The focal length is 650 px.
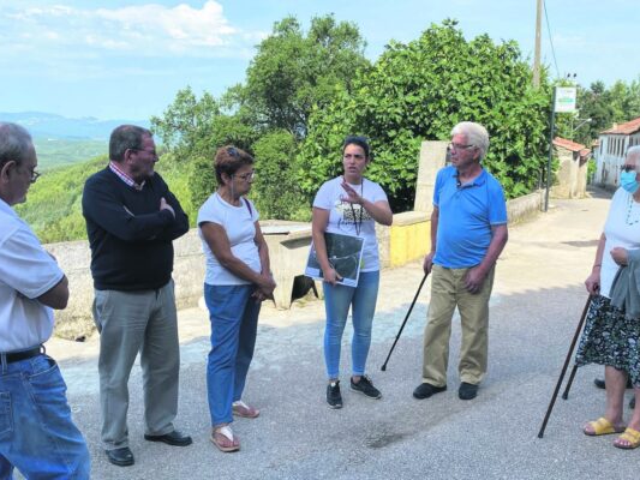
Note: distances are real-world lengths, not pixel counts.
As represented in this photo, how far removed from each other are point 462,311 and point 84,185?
2.53 metres

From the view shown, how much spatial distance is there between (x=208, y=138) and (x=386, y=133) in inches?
802

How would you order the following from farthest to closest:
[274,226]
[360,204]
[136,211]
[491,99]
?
1. [491,99]
2. [274,226]
3. [360,204]
4. [136,211]

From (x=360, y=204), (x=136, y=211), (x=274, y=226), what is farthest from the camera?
(x=274, y=226)

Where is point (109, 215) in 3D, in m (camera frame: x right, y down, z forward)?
(-1.02, -0.12, 3.27)

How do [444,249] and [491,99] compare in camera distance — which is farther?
[491,99]

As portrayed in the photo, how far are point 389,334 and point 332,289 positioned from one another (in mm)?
1890

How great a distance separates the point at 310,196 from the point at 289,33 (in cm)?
1900

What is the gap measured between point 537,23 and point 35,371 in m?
22.6

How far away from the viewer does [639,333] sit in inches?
141

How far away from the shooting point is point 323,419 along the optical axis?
13.7 feet

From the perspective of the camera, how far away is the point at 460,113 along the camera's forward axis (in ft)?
46.7

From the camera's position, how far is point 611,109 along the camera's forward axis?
71.3 m

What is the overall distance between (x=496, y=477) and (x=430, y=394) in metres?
1.18

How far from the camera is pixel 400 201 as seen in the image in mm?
15269

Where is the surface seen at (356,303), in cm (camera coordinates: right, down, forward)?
(25, 43, 442)

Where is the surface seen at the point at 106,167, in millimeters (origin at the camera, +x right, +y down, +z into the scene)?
(-1101, -377, 3484)

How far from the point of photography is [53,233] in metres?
26.2

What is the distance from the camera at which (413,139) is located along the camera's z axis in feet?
47.6

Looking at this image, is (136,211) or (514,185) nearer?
(136,211)

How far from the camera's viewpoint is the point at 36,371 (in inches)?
98.0

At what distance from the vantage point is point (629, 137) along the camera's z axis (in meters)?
45.6

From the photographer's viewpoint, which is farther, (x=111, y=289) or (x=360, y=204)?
(x=360, y=204)
